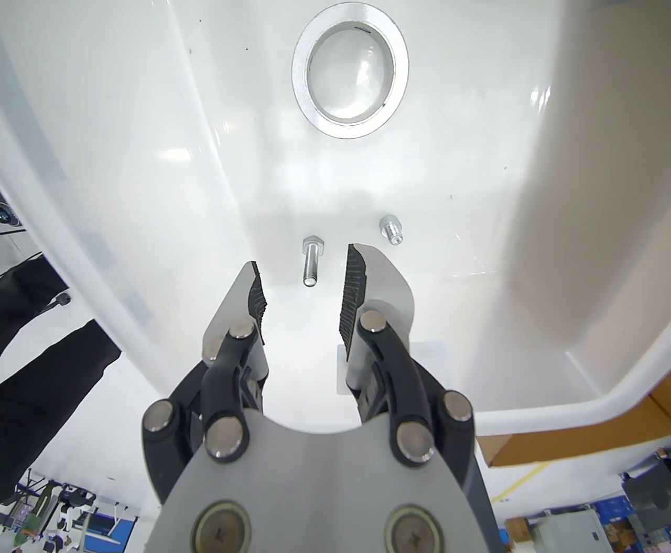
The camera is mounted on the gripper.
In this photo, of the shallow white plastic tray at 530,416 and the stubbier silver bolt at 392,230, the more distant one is the stubbier silver bolt.
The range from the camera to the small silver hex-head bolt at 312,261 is 14.9 centimetres.
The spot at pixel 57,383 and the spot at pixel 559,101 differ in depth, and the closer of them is the spot at pixel 559,101.
